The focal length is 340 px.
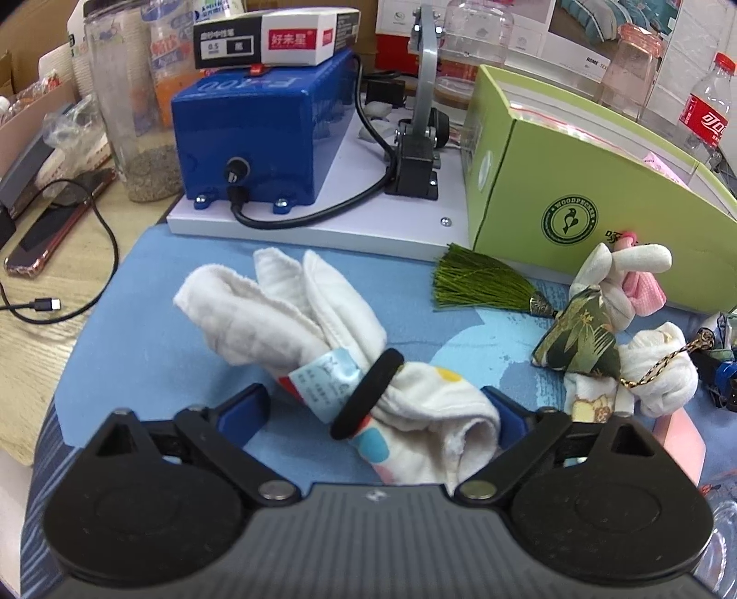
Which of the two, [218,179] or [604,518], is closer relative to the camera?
[604,518]

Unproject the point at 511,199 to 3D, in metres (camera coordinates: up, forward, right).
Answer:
(0.058, 0.172, 0.072)

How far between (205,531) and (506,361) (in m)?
0.168

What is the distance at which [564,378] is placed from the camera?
0.166m

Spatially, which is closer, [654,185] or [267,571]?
[267,571]

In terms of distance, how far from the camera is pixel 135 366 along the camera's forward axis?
152mm

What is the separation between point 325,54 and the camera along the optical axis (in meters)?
0.201

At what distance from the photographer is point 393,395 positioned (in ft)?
0.389

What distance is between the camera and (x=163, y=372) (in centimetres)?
15.4

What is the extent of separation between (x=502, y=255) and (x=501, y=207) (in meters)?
0.036

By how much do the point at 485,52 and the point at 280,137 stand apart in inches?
8.63

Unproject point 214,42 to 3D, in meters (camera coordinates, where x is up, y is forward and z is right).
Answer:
(0.193, 0.173, -0.120)

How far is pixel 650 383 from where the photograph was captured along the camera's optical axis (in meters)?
0.128

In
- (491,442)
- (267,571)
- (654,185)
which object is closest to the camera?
(267,571)

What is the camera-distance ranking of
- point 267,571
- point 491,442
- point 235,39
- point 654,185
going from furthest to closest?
point 235,39 → point 654,185 → point 491,442 → point 267,571

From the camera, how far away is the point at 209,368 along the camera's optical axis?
15.9 cm

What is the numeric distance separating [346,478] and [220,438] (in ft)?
0.251

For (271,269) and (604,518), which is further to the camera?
(271,269)

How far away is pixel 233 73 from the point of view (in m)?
0.183

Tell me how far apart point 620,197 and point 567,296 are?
81 millimetres

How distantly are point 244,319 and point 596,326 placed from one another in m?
0.164

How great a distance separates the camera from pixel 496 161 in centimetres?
16.3

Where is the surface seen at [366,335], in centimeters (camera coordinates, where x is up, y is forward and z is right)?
(-1.1, 13.4, -0.5)
